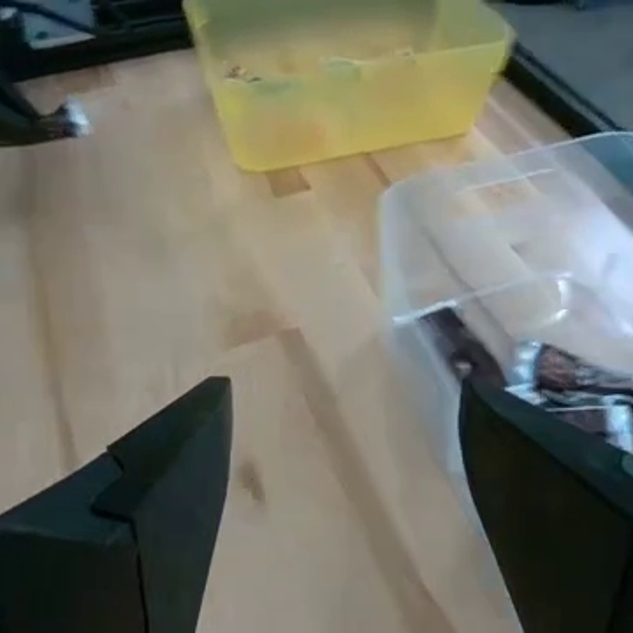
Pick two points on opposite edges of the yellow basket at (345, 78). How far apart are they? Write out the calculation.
Actual span ≈ 17.4 cm
Opposite edges: (208, 85), (489, 85)
Span in pixels = 489 − 208 = 281 px
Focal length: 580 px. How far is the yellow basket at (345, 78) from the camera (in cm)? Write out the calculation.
Distance from the camera = focal length × actual span ÷ span in pixels = 580 × 17.4 ÷ 281 = 35.9 cm
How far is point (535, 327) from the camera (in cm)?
28.8
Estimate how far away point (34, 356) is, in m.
0.279
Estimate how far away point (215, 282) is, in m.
0.308
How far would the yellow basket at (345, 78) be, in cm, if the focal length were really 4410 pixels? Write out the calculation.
Distance from the camera = focal length × actual span ÷ span in pixels = 4410 × 17.4 ÷ 281 = 273.1 cm
